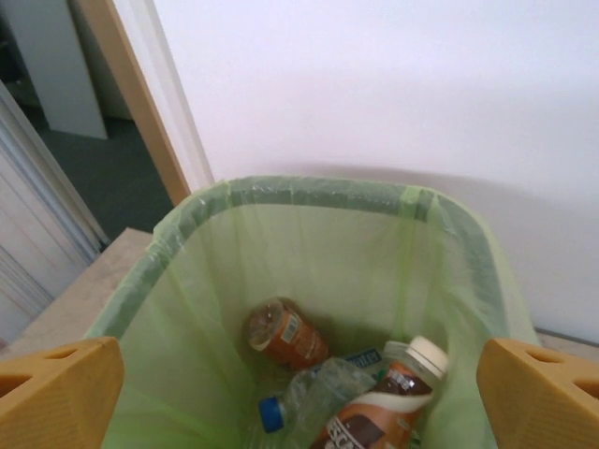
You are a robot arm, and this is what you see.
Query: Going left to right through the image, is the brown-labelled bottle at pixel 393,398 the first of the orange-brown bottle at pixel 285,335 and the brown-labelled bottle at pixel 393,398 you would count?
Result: no
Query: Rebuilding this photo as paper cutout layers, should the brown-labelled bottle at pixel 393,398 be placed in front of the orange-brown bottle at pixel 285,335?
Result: yes
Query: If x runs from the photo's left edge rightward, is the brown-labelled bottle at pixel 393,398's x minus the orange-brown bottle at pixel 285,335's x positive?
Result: yes
